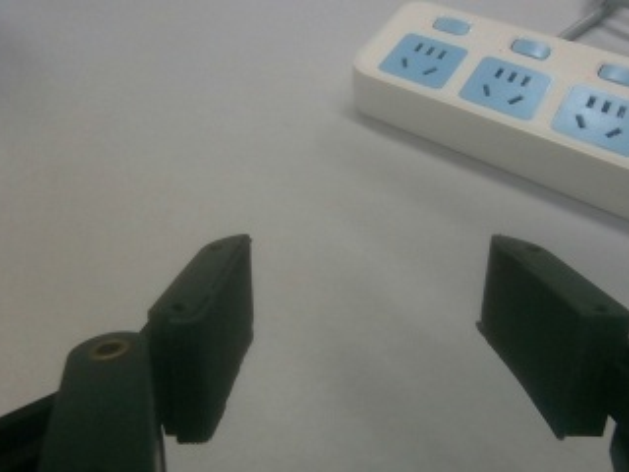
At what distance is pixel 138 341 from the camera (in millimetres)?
70

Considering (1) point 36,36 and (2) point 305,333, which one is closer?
(2) point 305,333

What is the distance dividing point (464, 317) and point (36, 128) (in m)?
0.25

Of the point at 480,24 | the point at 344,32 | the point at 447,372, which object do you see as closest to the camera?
the point at 447,372

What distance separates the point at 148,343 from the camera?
0.230ft

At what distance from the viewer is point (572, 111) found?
0.18 meters

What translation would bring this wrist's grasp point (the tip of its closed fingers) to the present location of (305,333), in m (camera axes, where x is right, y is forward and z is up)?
(-0.017, 0.059, -0.032)

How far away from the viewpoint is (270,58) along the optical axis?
0.27m

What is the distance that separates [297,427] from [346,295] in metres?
0.05

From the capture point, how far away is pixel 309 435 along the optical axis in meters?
0.15

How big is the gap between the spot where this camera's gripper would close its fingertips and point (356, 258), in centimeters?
7.5

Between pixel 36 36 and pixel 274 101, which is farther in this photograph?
pixel 36 36

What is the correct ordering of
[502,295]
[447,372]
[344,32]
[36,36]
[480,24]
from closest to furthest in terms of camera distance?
[502,295], [447,372], [480,24], [344,32], [36,36]

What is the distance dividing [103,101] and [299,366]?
20.1 centimetres

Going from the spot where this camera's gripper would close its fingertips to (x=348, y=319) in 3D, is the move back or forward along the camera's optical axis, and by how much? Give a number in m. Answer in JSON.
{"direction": "forward", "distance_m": 0.060}

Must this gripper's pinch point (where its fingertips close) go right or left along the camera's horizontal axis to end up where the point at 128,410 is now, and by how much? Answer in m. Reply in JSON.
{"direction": "left", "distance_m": 0.037}

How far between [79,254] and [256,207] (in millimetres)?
84

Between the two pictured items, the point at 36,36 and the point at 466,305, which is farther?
the point at 36,36

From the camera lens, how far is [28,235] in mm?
210

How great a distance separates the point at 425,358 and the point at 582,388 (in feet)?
0.31

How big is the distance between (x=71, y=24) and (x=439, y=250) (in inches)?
11.80

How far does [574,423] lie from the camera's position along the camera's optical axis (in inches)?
2.76

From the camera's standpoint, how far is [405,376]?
158mm

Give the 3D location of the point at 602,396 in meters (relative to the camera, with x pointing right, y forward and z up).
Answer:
(0.048, 0.069, -0.027)

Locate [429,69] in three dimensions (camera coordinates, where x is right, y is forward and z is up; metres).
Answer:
(0.056, 0.204, 0.080)

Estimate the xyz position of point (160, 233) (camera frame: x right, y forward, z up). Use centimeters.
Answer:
(-7.2, 20.4, 0.1)

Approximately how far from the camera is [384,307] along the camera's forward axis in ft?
0.57
